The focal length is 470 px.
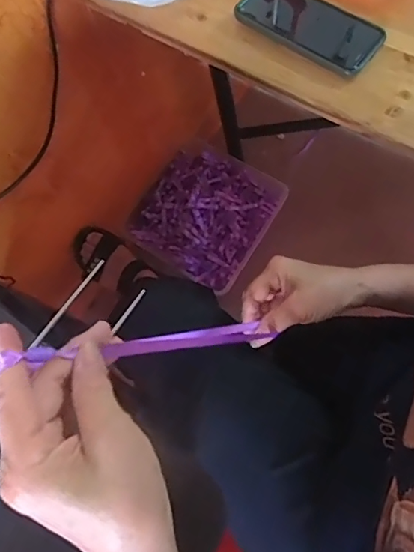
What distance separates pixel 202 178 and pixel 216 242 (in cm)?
17.0

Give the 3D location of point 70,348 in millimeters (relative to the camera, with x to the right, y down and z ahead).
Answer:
(-80, 40, 306)

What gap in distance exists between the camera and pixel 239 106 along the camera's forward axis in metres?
1.024

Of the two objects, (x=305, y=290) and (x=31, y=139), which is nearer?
(x=305, y=290)

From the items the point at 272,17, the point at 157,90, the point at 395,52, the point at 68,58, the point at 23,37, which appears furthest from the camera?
the point at 157,90

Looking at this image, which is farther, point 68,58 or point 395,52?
point 68,58

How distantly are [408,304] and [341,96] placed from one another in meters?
0.222

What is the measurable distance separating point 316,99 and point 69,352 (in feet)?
1.120

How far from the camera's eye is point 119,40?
2.511 feet

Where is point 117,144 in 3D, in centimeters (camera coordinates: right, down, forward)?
(-17.7, -26.0, 91.7)

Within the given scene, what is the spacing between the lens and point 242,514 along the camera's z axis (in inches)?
18.93

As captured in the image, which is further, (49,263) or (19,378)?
(49,263)

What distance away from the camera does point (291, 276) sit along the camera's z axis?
488mm

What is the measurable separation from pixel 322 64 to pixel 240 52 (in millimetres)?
97

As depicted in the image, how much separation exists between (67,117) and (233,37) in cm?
40.6

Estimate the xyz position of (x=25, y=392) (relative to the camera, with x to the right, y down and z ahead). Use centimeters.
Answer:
(-9.6, 5.9, 28.0)

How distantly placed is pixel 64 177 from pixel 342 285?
587 mm

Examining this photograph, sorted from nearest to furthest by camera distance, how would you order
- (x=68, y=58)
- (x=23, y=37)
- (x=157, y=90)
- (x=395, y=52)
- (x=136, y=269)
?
(x=395, y=52) < (x=23, y=37) < (x=68, y=58) < (x=157, y=90) < (x=136, y=269)

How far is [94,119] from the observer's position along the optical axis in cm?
85.2

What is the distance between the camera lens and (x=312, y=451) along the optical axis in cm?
50.9

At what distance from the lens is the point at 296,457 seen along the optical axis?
1.657 feet

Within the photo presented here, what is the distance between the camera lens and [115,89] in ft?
2.758

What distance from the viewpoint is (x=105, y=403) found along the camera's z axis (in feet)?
0.959
